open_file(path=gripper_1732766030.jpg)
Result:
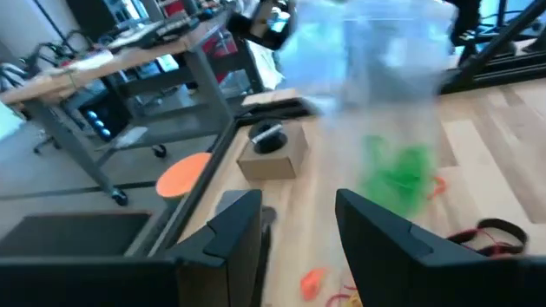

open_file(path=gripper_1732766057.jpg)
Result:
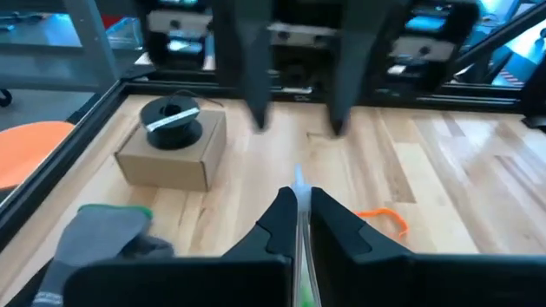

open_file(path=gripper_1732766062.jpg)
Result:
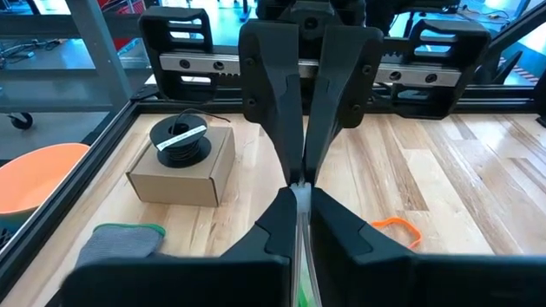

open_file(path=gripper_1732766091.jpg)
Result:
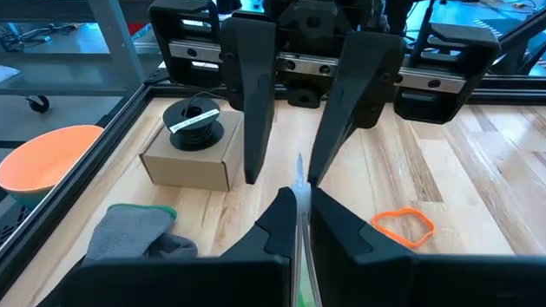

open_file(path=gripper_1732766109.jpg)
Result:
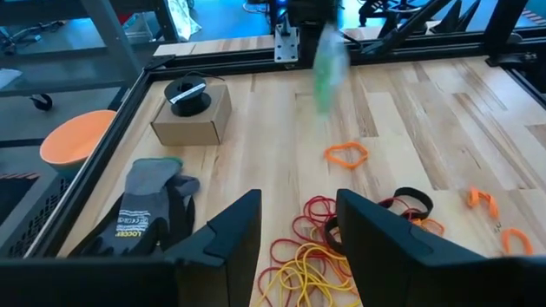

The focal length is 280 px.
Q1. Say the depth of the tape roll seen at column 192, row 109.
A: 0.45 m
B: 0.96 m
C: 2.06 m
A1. A

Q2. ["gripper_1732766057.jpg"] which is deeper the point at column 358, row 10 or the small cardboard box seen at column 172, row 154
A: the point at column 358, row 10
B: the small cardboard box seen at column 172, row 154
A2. B

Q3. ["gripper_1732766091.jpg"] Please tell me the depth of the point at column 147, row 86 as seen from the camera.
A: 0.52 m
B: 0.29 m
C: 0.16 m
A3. A

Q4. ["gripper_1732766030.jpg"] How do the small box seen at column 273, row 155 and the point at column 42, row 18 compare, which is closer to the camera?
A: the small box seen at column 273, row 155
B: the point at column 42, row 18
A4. A

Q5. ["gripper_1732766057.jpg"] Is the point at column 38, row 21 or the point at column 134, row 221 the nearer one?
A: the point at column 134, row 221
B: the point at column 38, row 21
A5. A

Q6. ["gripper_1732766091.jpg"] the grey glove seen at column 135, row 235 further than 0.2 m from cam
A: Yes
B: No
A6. A

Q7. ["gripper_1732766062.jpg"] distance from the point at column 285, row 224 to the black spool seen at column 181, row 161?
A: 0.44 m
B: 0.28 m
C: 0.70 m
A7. B

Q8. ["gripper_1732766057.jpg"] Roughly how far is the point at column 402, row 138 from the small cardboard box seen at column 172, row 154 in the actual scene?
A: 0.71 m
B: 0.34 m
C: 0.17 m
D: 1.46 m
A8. B

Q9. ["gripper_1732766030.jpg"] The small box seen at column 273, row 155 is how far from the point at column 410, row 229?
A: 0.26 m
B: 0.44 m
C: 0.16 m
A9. B

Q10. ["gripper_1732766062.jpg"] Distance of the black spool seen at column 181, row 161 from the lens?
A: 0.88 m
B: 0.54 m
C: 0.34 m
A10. C

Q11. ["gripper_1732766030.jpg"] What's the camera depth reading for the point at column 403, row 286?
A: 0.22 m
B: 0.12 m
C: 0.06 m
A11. C

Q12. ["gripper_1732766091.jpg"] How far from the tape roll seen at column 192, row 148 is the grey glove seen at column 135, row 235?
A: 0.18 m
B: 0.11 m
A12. B

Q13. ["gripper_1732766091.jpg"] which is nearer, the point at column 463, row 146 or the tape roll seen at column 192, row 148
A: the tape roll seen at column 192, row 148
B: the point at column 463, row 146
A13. A

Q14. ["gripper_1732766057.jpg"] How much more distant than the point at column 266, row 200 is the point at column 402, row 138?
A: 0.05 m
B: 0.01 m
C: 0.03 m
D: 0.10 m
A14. D

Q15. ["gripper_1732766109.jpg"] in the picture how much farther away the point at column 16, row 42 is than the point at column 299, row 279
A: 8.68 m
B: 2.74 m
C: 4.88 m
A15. B

